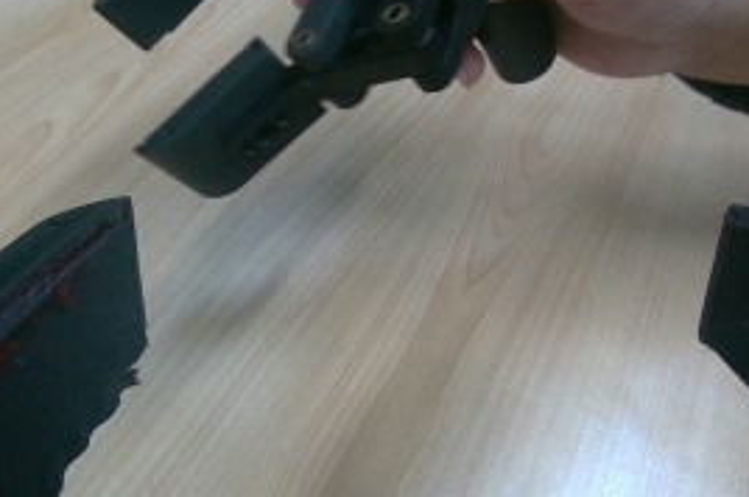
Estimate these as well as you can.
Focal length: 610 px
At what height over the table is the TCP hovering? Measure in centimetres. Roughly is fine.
13 centimetres
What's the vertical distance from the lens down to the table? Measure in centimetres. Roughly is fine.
22 centimetres
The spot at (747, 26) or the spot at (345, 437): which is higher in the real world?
The spot at (747, 26)
